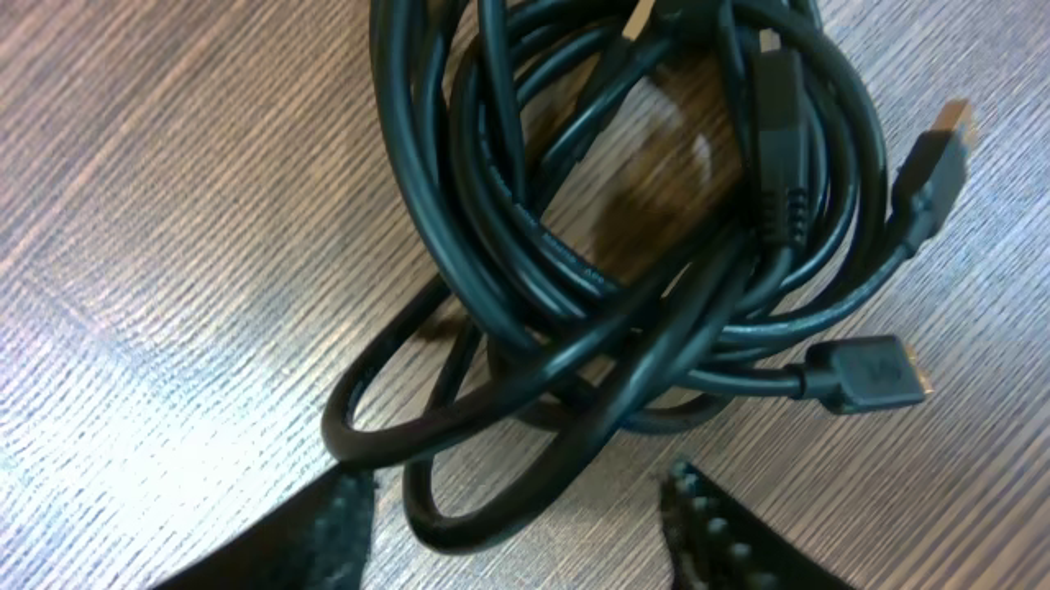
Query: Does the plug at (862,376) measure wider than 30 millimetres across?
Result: no
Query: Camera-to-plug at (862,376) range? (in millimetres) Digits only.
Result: 99
